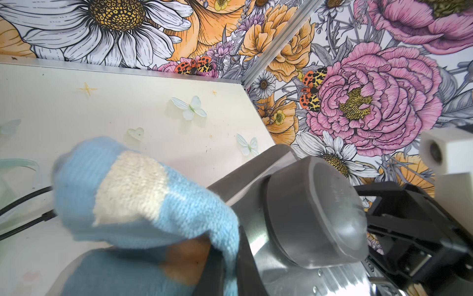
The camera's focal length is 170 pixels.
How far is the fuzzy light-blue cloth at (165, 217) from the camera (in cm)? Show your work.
Actual span ~ 7.6 cm
Edge pixels: (58, 215), (237, 219)
Span in the image = sqrt((237 - 58)**2 + (219 - 215)**2) = 179 px
Depth = focal length * actual span / span in the image = 170 * 7.6 / 179 = 7.2 cm
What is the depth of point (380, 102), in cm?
53.2
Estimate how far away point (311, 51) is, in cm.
64.5
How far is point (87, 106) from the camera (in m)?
0.358
